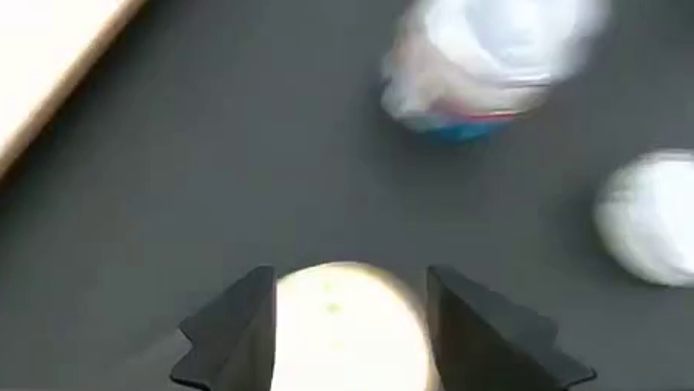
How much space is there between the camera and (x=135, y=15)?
0.964 ft

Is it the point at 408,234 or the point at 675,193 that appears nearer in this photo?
the point at 408,234

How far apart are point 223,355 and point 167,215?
213 mm

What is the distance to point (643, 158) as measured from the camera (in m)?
0.384

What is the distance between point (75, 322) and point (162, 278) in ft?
0.153

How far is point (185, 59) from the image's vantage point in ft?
0.966

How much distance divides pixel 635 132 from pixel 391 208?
215 mm

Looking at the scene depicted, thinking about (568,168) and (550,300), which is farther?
(568,168)

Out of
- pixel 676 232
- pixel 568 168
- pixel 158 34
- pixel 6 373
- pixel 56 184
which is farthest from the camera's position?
pixel 568 168

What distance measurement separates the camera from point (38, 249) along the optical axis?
23.4 centimetres

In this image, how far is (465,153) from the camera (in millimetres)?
335

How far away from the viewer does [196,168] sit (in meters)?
0.274

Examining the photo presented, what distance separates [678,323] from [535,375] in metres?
0.346

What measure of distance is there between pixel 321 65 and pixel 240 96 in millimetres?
60

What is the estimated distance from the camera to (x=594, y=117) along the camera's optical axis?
1.255ft

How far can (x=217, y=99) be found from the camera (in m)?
0.292

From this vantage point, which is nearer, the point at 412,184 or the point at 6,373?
the point at 6,373

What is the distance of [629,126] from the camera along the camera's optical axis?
1.283 ft

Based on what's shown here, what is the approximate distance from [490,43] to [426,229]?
112 millimetres

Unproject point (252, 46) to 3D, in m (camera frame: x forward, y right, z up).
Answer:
(0.312, -0.061, 0.096)

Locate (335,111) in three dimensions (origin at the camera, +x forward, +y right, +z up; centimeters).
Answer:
(31.5, -0.8, 5.3)

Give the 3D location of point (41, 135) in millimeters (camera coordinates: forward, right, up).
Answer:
(252, -166, 33)

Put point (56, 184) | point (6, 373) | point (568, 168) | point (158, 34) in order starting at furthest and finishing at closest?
1. point (568, 168)
2. point (158, 34)
3. point (56, 184)
4. point (6, 373)
